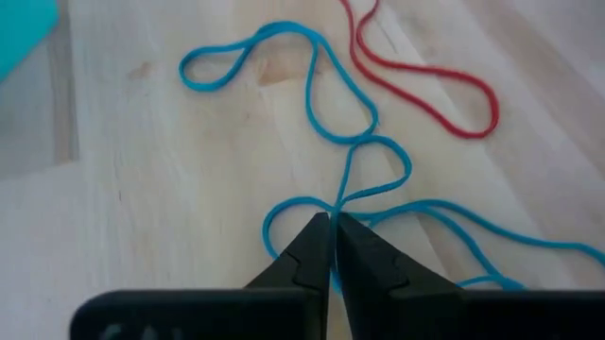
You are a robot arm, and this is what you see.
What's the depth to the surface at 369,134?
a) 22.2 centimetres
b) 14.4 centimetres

b

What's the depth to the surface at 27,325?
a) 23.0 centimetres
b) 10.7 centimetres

b

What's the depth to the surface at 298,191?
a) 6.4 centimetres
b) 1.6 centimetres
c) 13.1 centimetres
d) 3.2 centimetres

c

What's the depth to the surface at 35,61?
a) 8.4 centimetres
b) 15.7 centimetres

b

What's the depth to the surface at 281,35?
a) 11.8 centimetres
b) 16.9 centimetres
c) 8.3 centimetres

b

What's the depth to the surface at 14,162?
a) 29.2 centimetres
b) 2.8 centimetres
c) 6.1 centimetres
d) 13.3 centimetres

d

